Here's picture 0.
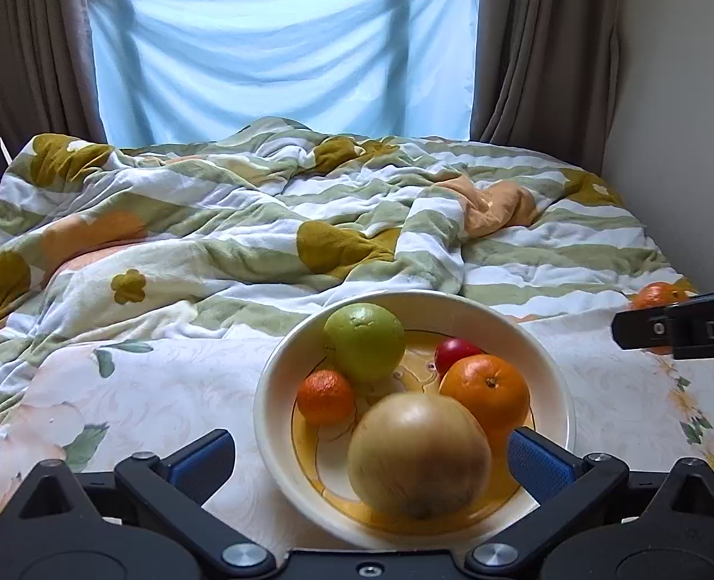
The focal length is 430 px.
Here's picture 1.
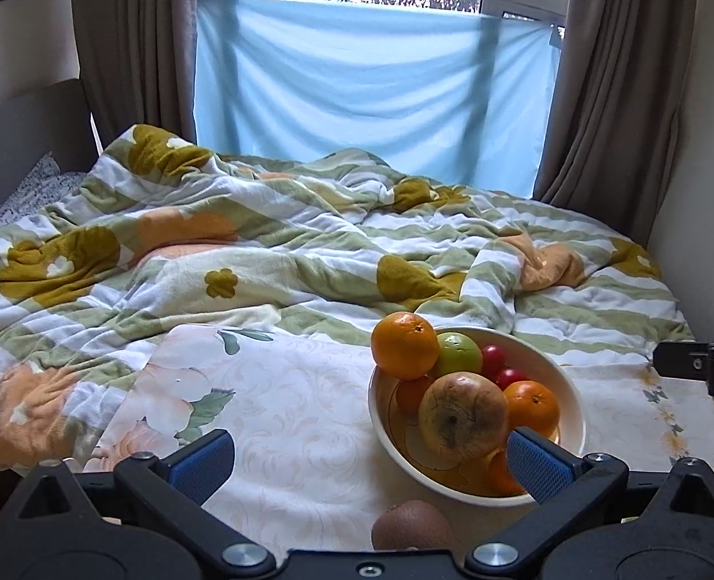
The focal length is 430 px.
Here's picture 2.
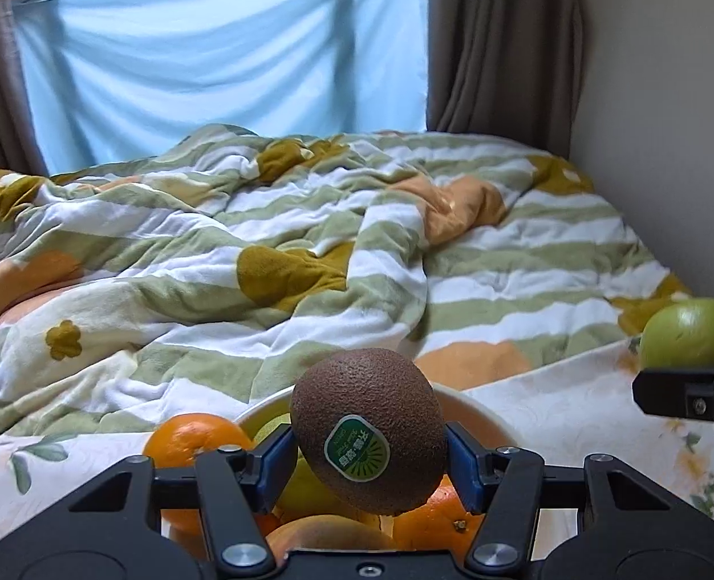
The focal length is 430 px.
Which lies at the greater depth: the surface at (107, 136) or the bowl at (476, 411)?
surface at (107, 136)
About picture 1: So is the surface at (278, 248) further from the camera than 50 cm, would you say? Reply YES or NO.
YES
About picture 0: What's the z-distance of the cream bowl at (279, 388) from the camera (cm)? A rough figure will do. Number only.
26
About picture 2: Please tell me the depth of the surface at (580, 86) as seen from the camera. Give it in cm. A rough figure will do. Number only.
102
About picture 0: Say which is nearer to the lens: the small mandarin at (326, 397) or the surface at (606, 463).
surface at (606, 463)
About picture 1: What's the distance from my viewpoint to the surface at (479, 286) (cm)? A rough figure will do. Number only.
76
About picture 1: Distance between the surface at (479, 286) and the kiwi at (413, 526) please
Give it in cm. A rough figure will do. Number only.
58
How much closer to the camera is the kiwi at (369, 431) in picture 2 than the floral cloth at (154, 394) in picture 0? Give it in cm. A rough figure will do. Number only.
17
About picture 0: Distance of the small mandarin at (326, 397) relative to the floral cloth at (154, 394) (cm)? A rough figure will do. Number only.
14
